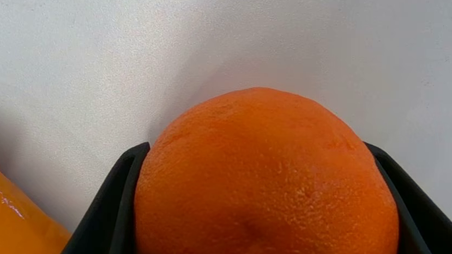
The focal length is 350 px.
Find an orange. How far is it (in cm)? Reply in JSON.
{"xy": [266, 221], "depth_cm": 7.4}
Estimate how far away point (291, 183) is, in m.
0.07
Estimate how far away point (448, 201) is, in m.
0.15
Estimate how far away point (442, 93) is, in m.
0.13
